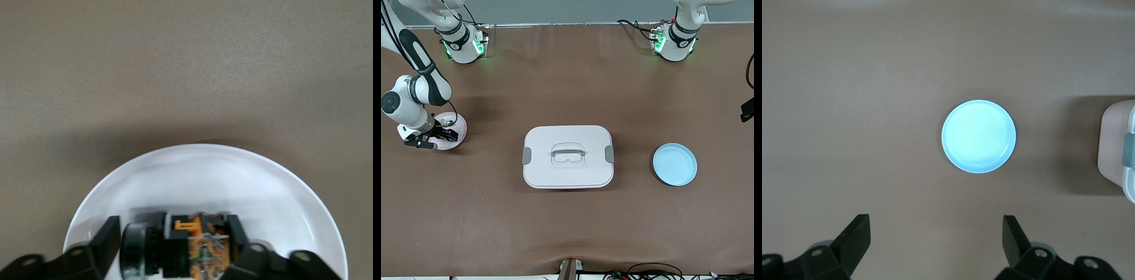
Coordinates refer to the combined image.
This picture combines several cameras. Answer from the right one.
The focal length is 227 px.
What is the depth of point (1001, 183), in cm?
60.3
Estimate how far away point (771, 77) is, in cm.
59.0
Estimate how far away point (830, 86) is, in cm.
58.7
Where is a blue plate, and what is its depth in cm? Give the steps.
Pixel: (979, 136)
Edges: (941, 136), (1016, 136)
Apparent span = 1016 - 941 = 75 px
Actual span ~ 19.0 cm
Distance from the camera = focal length * actual span / apparent span = 227 * 19.0 / 75 = 57.5 cm
